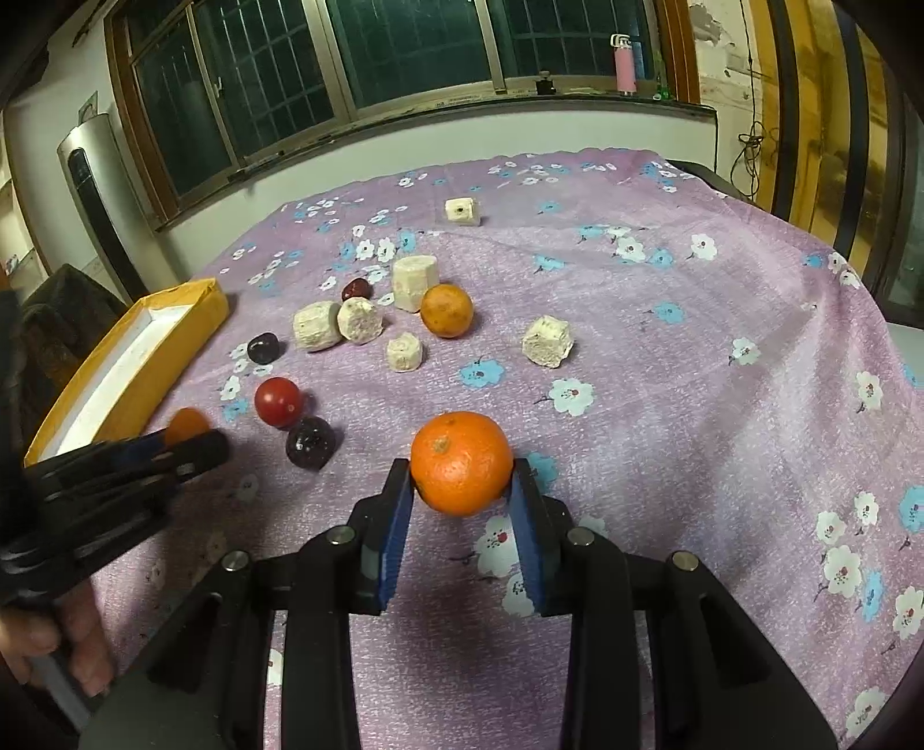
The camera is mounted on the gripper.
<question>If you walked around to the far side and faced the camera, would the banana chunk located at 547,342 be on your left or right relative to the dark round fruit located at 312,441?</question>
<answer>Left</answer>
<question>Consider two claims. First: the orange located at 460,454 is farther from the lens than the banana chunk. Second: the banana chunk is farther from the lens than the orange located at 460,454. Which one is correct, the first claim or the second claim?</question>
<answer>The second claim</answer>
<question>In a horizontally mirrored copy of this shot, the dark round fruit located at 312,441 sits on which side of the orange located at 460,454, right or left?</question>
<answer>Right</answer>
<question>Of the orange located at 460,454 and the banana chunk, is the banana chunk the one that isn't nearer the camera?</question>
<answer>Yes</answer>
